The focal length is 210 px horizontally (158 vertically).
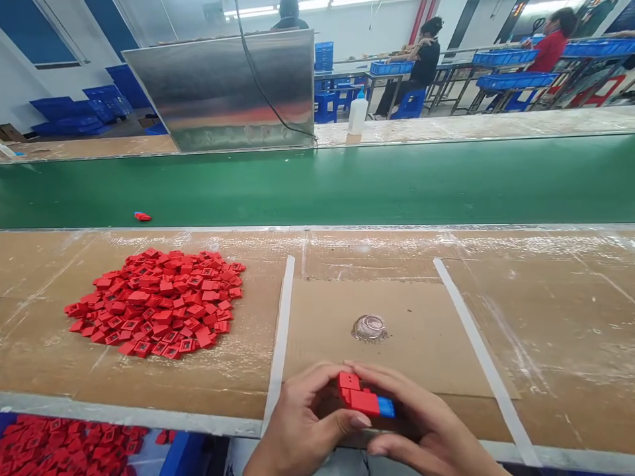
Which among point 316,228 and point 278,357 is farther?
point 316,228

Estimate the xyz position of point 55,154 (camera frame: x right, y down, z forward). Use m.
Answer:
(-1.356, -0.574, 0.930)

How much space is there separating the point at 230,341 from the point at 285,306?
105 millimetres

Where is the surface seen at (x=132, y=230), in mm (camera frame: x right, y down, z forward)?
(-491, -26, 498)

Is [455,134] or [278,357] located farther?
[455,134]

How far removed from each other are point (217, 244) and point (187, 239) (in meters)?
0.09

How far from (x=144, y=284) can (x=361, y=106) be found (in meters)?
1.09

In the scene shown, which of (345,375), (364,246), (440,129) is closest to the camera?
(345,375)

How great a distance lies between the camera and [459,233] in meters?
0.50

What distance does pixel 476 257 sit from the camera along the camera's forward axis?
44.2 cm

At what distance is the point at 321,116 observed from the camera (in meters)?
3.27

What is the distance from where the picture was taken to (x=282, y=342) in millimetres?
296

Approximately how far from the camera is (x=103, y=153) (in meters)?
0.93

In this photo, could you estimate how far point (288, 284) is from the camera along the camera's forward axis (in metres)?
0.37

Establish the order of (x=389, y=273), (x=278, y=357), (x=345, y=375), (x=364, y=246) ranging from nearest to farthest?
(x=345, y=375) → (x=278, y=357) → (x=389, y=273) → (x=364, y=246)

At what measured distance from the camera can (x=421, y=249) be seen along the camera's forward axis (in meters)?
0.45

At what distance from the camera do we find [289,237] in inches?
18.48

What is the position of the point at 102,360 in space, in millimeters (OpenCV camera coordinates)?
(-322, 245, 268)

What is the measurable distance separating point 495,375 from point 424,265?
210mm

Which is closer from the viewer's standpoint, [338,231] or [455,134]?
[338,231]

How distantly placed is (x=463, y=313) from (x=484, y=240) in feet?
0.75

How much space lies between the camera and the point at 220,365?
0.889 feet

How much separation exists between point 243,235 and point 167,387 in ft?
1.17
